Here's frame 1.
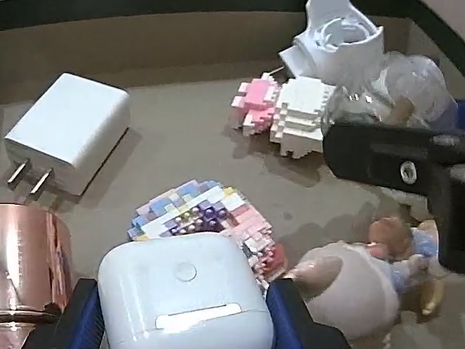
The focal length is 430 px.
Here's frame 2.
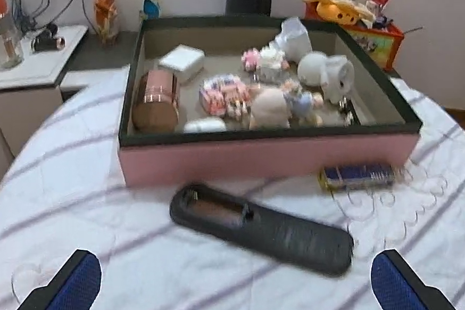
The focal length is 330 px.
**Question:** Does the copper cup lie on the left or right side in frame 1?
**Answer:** Left.

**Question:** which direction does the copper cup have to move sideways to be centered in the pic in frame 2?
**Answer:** Right.

